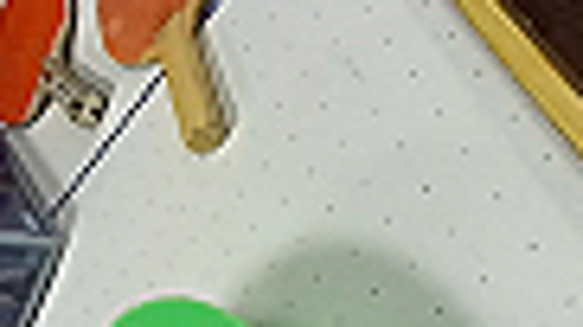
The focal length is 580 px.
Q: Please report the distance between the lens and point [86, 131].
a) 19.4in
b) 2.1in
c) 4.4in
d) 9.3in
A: a
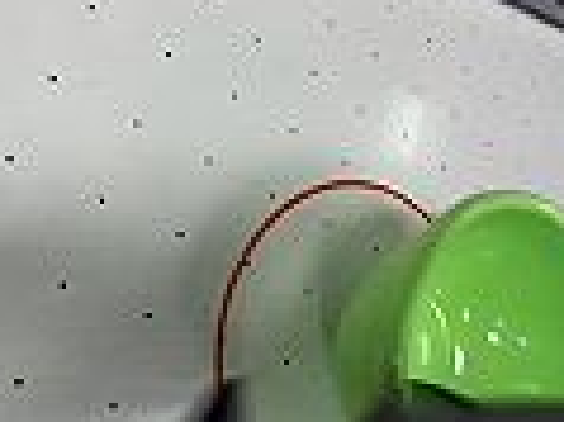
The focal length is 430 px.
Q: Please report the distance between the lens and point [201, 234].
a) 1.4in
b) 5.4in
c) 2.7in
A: b
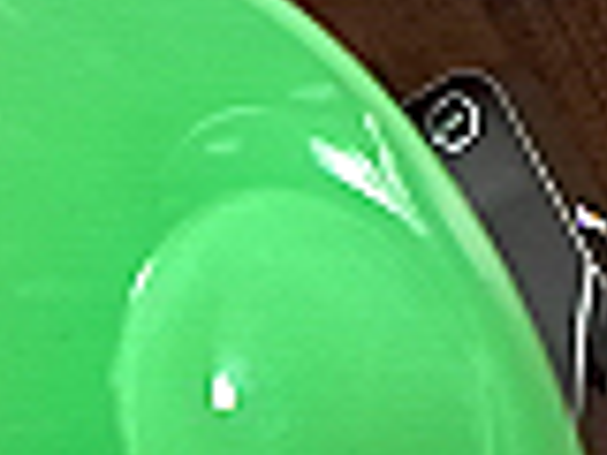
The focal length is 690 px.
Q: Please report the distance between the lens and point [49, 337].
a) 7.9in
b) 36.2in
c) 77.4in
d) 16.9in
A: a
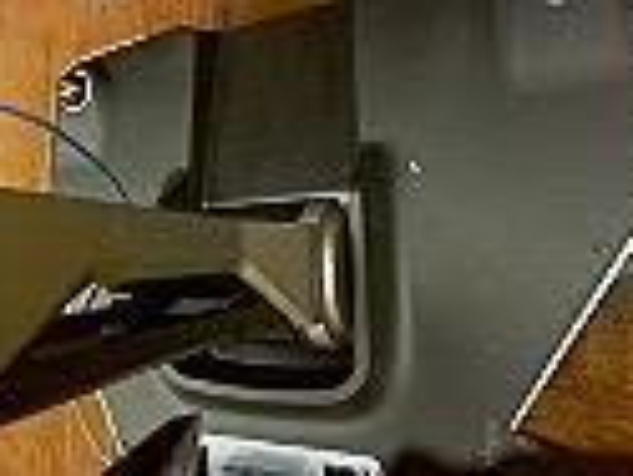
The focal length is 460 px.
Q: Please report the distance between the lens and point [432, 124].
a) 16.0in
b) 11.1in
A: a
